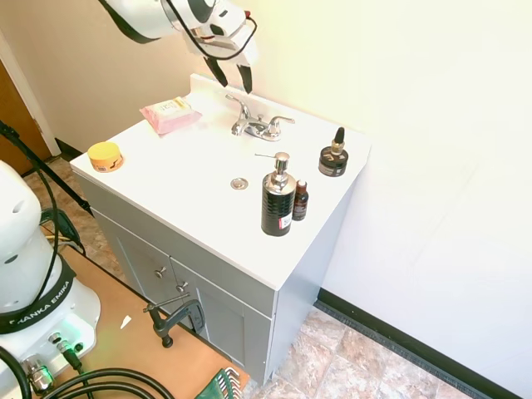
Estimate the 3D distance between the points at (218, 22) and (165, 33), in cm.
11.0
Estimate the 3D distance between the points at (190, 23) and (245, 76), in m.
0.215
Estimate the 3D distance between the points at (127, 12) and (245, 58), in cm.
24.0
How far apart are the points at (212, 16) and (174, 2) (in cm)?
12.5
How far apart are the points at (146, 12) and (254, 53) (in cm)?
23.3
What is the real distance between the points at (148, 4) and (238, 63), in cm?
23.7
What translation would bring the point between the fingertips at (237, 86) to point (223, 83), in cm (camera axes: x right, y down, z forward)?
-3.8, -1.2, 1.0
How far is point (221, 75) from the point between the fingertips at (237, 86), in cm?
4.9
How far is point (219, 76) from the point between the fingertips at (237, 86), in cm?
5.2
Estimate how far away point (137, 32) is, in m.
0.588
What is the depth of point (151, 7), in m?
0.554
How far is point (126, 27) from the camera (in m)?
0.580
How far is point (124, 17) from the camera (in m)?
0.565
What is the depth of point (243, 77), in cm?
78.0
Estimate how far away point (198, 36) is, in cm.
74.6
